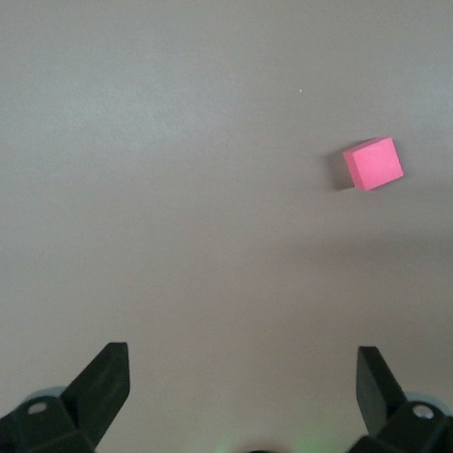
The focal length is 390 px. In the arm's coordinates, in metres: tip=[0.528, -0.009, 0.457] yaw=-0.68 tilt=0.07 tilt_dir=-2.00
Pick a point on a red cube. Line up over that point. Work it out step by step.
Red cube: pixel (374, 164)
Spot straight below the gripper: (256, 215)
Gap right in the picture ≈ 0.170 m
Gap up in the picture ≈ 0.078 m
Picture right, in the arm's axes = (cos(yaw), sin(yaw)) = (cos(-0.68), sin(-0.68)) = (0.778, -0.629)
Picture up, in the arm's axes = (-sin(yaw), cos(yaw)) = (0.629, 0.778)
Move = gap right × picture right + gap up × picture up = 0.170 × (0.778, -0.629) + 0.078 × (0.629, 0.778) = (0.181, -0.046) m
Target = tip + move = (0.528, -0.009) + (0.181, -0.046) = (0.709, -0.055) m
Distance to move = √(0.181² + (-0.046)²) = 0.187 m
Already lined up (within 0.02 m)? 0.187 ≥ 0.02, so no
